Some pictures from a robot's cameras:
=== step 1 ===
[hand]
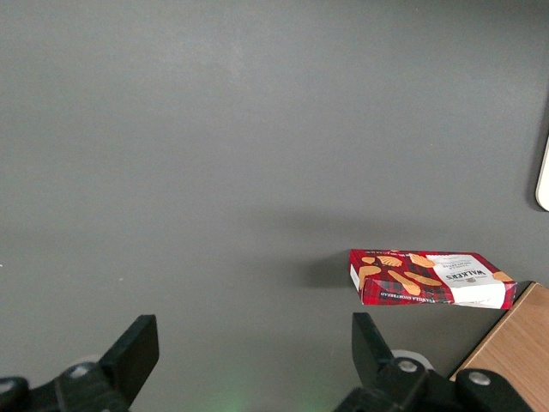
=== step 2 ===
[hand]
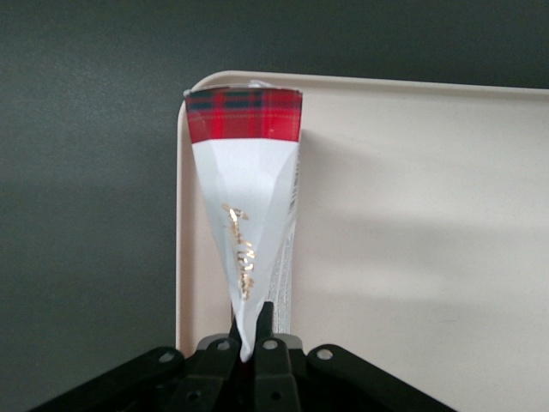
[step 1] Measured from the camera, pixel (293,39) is 46.7 cm away.
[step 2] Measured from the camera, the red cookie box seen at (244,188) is 11.6 cm away.
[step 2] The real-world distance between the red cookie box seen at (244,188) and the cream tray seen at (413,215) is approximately 15.4 cm.
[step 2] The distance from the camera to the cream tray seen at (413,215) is 22.9 cm.
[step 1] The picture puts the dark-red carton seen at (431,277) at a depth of 48.7 cm.
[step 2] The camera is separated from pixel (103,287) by 23.3 cm.
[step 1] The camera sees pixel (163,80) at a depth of 48.4 cm.
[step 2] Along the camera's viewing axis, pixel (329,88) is 21.8 cm out.
